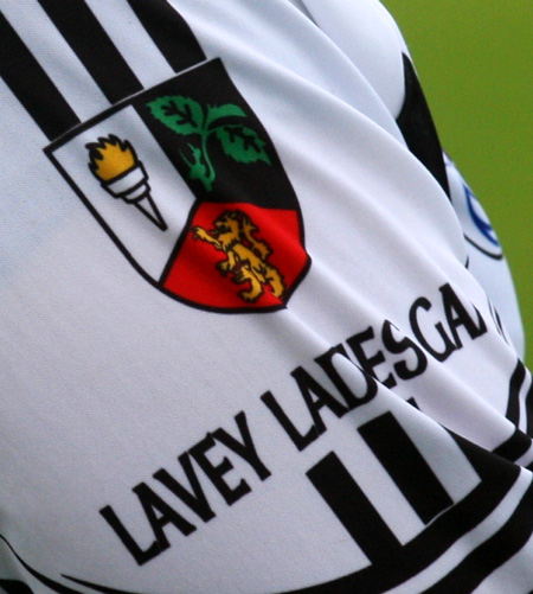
### Before I do anything, I need to know how wide the shield-shaped badge located at (191, 192) is. (Unit: millimeters) Roughly is fine. Just the number.
83

### how far away is the shield-shaped badge located at (191, 192) from the camera in this shot
(Unit: millimeters) Roughly is fine. Just the number.
425

